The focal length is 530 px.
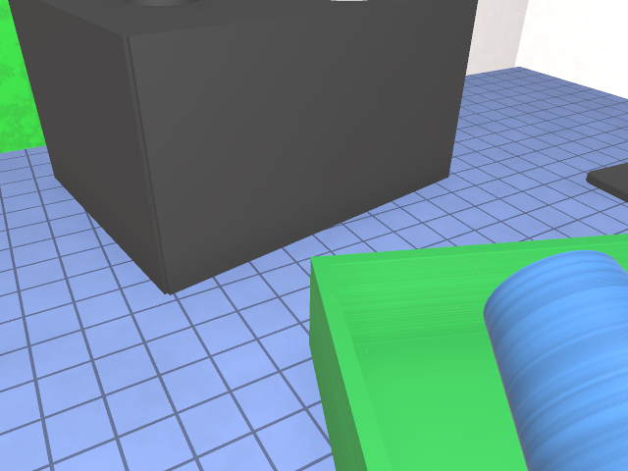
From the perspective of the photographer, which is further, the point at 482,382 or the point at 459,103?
the point at 459,103

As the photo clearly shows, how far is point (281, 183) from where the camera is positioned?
0.45m

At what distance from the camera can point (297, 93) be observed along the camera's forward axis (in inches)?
16.61

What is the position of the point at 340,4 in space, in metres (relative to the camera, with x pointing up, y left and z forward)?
(0.188, -0.021, 0.435)

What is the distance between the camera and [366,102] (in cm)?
47.6

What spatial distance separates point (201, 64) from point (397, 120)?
0.725 feet

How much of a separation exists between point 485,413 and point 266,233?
229mm

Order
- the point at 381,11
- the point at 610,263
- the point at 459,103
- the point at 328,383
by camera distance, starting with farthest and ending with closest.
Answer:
the point at 459,103, the point at 381,11, the point at 328,383, the point at 610,263

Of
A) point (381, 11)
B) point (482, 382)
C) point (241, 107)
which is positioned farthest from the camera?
point (381, 11)

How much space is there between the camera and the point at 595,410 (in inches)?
6.90

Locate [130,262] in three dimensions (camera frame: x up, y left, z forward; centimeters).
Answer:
(-2.3, 15.9, 46.2)

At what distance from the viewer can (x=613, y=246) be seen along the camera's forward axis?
364 mm

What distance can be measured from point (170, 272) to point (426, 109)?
29.8 centimetres

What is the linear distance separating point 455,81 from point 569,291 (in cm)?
38.9

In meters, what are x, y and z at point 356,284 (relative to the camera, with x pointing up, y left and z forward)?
(-0.031, -0.028, 0.346)

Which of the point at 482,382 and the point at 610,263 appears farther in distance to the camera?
the point at 482,382

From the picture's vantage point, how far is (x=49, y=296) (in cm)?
42.0

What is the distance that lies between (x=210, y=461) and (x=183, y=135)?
211mm

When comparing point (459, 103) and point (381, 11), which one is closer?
point (381, 11)

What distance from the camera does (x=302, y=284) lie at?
17.32 inches

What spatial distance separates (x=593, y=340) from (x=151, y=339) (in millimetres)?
291

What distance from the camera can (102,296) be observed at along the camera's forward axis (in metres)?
0.42

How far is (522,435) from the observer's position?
0.20 m
